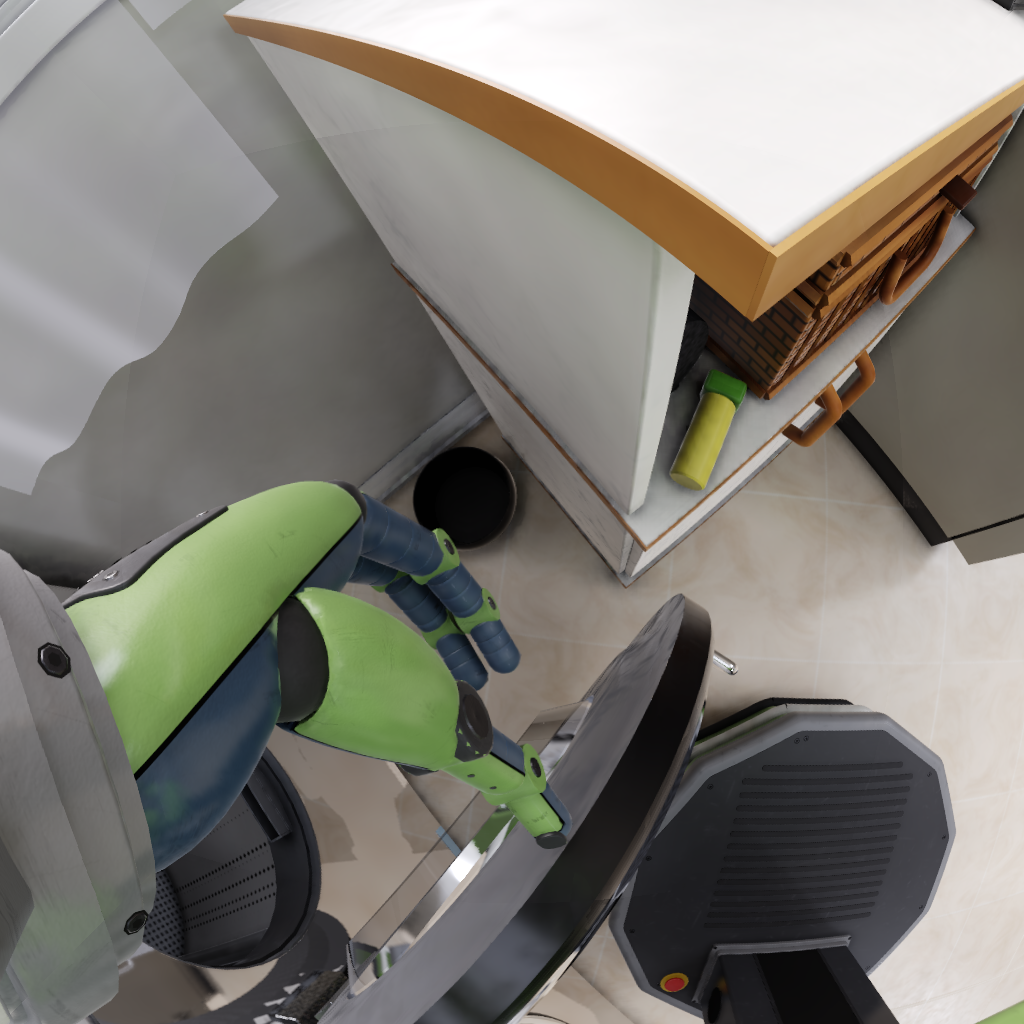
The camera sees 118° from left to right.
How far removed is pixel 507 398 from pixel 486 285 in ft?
0.86

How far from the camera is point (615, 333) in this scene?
144 mm

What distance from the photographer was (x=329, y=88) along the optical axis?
0.17 metres

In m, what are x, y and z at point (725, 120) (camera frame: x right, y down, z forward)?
(0.038, -0.070, 0.064)

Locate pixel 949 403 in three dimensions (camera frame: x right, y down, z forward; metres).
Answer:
(0.699, -0.173, 0.566)

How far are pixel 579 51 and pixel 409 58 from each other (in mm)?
46

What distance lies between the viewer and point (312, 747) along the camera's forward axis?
75.5cm

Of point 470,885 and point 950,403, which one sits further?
point 950,403

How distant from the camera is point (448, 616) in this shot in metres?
0.20

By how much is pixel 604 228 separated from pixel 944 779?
0.95m

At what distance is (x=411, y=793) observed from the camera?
0.90m

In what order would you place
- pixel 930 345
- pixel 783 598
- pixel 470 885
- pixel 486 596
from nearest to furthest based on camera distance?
1. pixel 486 596
2. pixel 470 885
3. pixel 930 345
4. pixel 783 598

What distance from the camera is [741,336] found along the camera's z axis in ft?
1.06

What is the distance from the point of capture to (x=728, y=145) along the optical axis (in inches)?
2.46

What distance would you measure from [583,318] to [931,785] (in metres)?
0.91

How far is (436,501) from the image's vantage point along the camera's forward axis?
1.06 m

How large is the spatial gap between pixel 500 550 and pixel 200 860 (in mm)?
942

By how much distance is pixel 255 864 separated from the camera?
0.67 meters

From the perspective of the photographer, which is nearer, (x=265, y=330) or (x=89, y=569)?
(x=265, y=330)

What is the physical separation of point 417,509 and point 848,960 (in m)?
1.17

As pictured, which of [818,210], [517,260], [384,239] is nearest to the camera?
[818,210]

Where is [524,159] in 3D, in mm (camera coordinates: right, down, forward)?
(3, -89, 104)
